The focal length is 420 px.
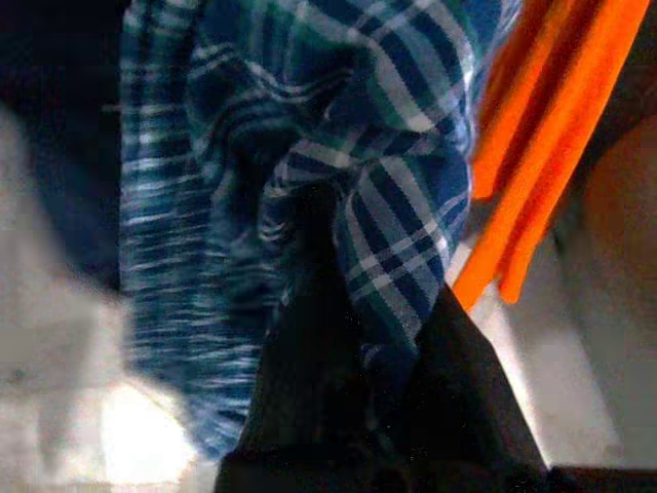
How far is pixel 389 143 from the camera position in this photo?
2.42 inches

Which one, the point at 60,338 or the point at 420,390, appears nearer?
the point at 420,390

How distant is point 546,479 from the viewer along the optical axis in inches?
2.39

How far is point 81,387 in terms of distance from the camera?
2.572ft

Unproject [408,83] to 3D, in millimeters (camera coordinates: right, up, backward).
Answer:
(11, 22, -59)

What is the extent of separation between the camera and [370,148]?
62 mm

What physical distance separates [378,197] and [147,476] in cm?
80.0

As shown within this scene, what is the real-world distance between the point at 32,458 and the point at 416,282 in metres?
0.924

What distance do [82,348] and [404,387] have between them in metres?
0.928

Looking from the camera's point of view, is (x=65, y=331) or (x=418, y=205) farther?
(x=65, y=331)

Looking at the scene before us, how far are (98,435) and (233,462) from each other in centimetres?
83.2

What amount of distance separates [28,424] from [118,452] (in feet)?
0.634

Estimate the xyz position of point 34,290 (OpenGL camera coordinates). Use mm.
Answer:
(-624, -104, -889)

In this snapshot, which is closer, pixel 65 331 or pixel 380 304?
pixel 380 304

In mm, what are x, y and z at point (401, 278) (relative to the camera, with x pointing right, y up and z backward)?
(11, -5, -61)

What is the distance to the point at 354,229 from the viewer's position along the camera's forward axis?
0.063m

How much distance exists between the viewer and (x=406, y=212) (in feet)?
0.198

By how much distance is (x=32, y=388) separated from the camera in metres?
0.794

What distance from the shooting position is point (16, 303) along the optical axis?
87.9 cm

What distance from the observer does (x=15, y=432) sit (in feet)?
2.476
